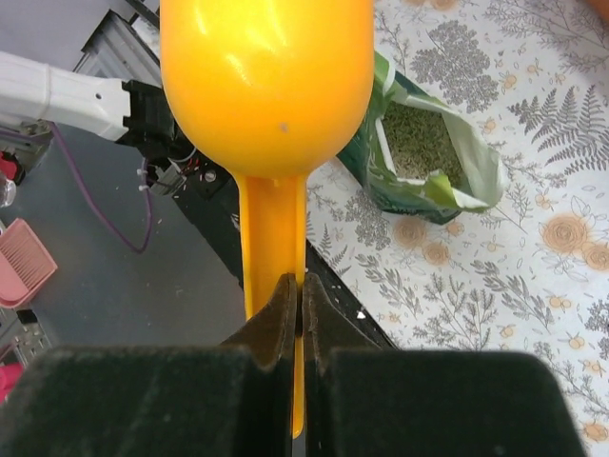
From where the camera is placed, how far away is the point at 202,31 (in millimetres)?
87

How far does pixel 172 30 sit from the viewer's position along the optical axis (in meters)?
0.093

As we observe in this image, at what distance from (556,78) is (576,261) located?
21.5 cm

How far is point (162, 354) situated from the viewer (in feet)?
0.113

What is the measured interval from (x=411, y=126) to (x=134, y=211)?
0.487 metres

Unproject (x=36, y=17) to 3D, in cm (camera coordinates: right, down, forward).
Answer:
(-45.2, -36.2, 62.4)

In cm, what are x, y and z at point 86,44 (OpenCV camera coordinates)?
(-41.9, -36.1, 70.8)

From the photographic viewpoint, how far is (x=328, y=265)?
51.8cm

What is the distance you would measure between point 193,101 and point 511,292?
0.448 m

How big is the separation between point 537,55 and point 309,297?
1.613 feet

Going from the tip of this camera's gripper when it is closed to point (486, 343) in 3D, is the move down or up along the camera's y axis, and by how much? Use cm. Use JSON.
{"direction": "down", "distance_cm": 11.2}

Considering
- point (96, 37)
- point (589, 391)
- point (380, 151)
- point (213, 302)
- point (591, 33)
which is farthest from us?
point (96, 37)

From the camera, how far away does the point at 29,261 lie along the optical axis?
2.327ft

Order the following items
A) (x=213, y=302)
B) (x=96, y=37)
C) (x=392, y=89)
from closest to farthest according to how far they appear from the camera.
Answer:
(x=392, y=89)
(x=213, y=302)
(x=96, y=37)

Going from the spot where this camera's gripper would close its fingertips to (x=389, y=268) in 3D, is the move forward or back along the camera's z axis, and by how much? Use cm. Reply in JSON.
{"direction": "forward", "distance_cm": 33.6}

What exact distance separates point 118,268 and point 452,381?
0.702 metres

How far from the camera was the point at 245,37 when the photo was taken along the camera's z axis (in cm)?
8.4

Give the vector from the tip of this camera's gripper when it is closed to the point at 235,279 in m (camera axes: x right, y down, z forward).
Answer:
(-0.103, 0.051, 0.414)

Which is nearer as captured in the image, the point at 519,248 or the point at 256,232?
the point at 256,232

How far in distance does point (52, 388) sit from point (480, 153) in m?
0.282

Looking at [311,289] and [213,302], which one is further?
[213,302]

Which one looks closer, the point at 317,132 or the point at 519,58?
the point at 317,132

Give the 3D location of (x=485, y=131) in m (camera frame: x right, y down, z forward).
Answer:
(0.223, -0.124, 0.458)

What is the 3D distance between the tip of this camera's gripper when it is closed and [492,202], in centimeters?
16.9

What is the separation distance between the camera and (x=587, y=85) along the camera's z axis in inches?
16.73

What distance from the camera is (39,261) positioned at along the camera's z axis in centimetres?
70.7

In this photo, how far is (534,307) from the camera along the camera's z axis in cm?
42.6
